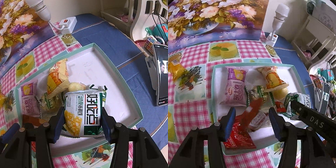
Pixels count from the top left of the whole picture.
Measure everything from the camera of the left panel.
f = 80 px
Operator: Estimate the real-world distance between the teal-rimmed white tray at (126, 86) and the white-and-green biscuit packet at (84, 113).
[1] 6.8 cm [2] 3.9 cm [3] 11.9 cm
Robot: 3
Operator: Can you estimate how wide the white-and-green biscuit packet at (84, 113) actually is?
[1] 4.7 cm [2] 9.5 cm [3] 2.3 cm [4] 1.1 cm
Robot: 1
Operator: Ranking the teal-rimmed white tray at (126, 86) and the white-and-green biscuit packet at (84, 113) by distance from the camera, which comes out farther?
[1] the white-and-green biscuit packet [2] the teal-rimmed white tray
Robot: 2
